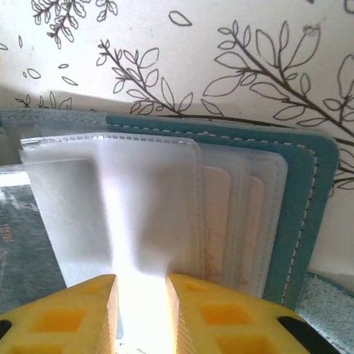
Question: sideways offset the wallet at (300, 170) vs gripper
(in cm) Digits only. Use signs: + is left.
Answer: -3.6

Question: wrist view, how much up or down to line the jaws with the wallet at (300, 170) in cm? Digits only. Positive means up.
Answer: 4.5

